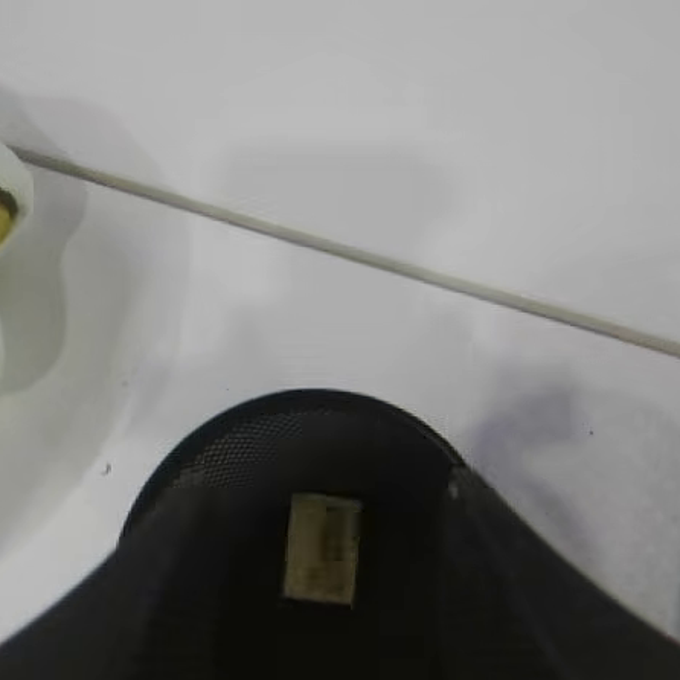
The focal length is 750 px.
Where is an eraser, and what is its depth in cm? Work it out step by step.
Position in the image: (322, 546)
Edge pixels: (287, 545), (357, 552)
Apparent size = sqrt((357 - 287)^2 + (552 - 545)^2) = 70 px
Actual size ≈ 2.2 cm
Distance from the camera = focal length * actual size / apparent size = 750 * 2.2 / 70 = 23.6 cm
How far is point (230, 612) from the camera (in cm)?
24.1
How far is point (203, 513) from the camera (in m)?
0.103
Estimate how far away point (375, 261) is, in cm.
30.0
